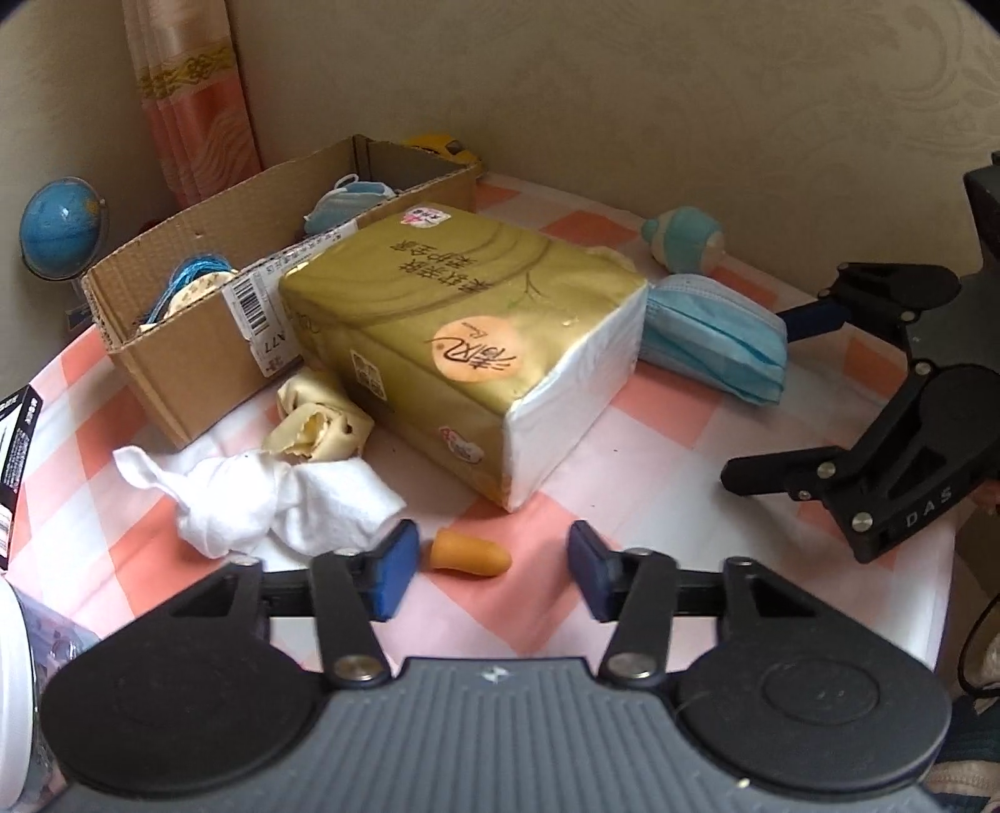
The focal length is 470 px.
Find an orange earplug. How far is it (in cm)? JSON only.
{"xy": [453, 551], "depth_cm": 15.5}
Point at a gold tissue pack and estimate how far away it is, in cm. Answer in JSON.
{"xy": [480, 337], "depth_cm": 15.1}
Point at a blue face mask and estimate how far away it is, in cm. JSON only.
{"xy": [703, 331], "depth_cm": 20.0}
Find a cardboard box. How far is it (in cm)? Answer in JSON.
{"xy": [189, 368], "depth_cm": 17.7}
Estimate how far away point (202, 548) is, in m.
0.146
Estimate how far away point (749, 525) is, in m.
0.167
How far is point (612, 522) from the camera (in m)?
0.173
